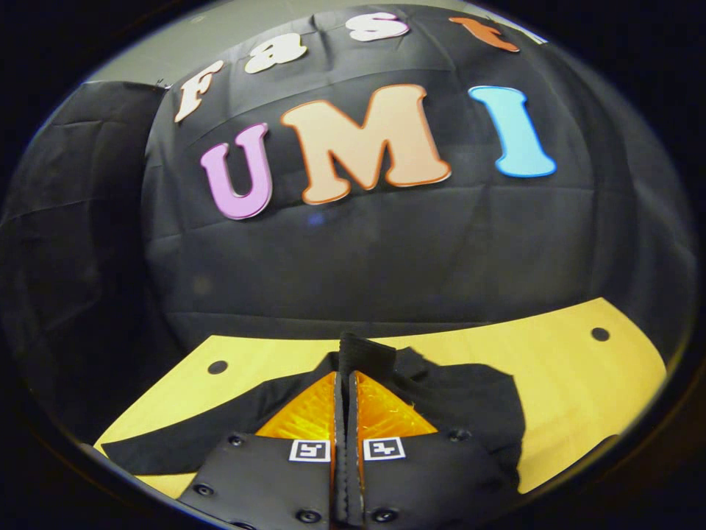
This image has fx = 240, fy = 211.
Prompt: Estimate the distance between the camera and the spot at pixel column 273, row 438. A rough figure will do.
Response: 6 cm

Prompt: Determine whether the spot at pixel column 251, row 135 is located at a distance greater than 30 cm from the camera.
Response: yes

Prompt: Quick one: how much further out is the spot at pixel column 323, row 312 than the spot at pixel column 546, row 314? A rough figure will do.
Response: 23 cm

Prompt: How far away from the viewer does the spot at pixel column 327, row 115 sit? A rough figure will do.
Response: 49 cm

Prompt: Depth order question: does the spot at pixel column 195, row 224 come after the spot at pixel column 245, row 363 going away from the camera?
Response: yes

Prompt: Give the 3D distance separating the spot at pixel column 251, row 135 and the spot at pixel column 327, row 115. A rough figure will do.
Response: 22 cm

